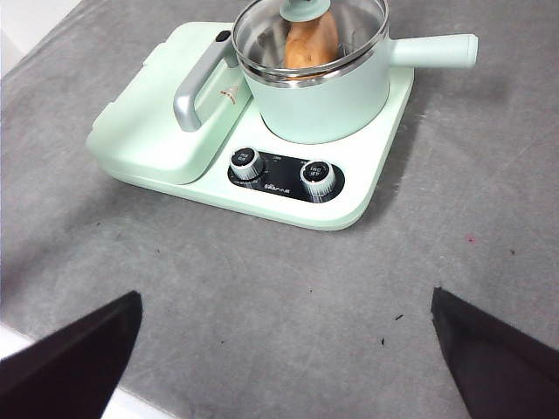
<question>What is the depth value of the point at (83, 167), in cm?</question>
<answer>59.7 cm.</answer>
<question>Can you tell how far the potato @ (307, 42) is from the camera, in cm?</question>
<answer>39.3 cm.</answer>
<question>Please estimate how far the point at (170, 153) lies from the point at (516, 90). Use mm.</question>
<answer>414 mm.</answer>
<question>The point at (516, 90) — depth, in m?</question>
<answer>0.476 m.</answer>
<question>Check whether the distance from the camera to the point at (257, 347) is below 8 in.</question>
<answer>No.</answer>
